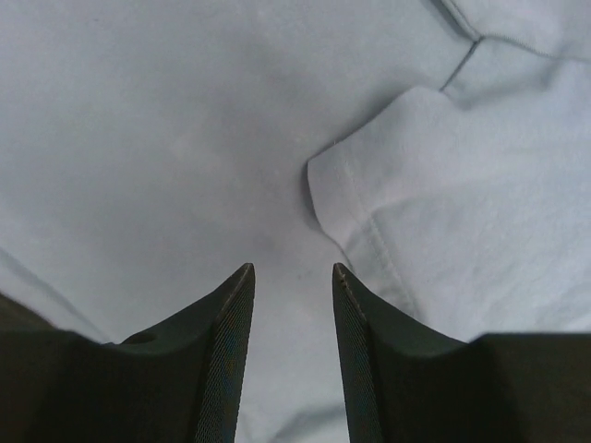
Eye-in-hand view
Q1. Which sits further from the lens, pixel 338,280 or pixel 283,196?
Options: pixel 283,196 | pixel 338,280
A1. pixel 283,196

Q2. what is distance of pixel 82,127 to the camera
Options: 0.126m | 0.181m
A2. 0.181m

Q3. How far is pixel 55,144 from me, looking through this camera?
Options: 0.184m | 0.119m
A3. 0.184m

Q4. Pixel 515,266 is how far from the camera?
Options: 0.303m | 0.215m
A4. 0.215m

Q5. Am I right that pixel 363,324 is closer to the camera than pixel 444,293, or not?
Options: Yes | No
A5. Yes

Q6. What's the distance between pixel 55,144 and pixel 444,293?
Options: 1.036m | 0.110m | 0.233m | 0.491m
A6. 0.233m

